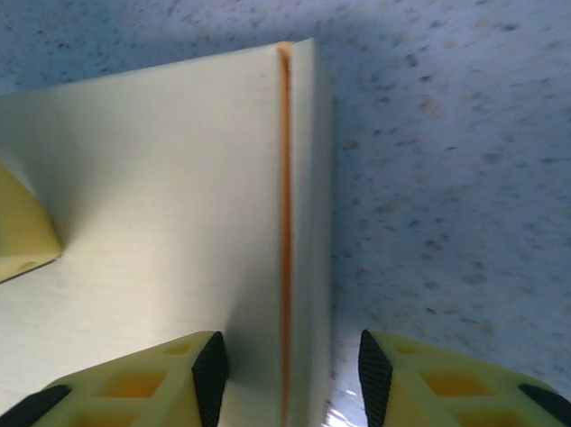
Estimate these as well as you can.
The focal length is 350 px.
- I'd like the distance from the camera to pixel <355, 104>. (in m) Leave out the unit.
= 0.121
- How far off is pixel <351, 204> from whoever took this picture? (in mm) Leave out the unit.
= 121
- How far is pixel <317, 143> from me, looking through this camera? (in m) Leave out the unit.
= 0.098
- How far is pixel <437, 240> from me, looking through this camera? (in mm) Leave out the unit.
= 112
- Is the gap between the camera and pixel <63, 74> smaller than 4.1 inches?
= No
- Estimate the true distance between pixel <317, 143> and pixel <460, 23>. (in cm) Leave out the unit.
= 6.2
